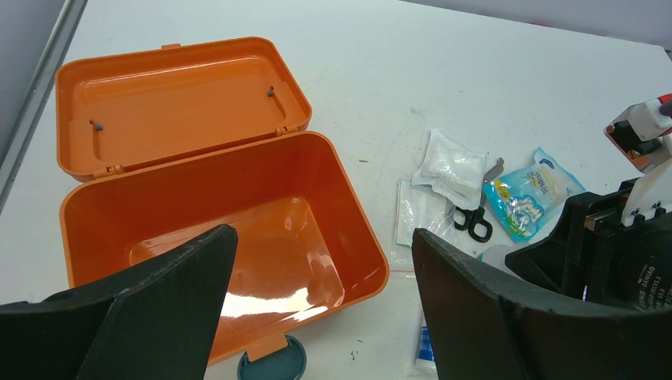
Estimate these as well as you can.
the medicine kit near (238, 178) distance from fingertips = 205 mm
